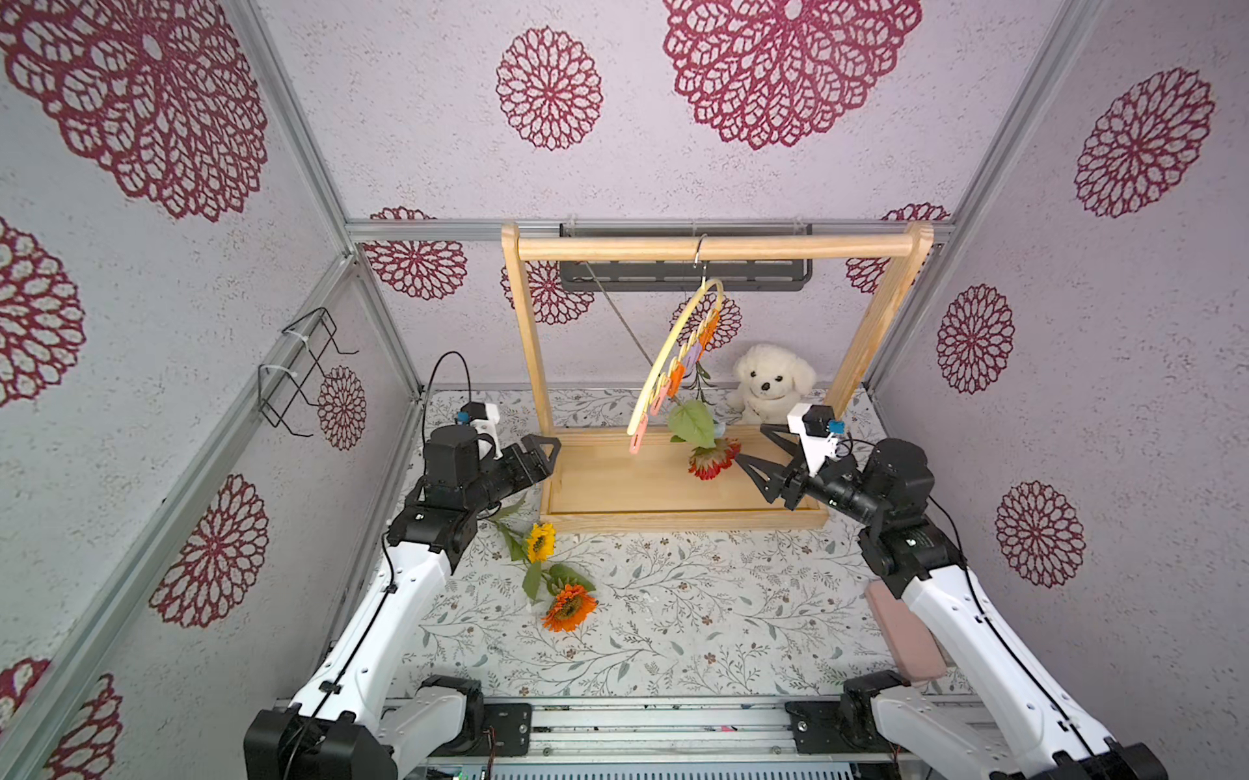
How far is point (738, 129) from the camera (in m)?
0.827
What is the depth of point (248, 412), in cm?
68.9
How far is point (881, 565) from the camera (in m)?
0.544
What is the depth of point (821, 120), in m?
0.817
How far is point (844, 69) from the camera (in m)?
0.766
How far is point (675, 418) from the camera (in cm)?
81.6
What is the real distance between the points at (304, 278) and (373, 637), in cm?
70.5
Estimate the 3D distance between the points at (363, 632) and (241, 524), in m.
0.423
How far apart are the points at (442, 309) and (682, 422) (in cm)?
64.6
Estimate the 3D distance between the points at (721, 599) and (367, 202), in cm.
99.7
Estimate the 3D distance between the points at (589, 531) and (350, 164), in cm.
80.2
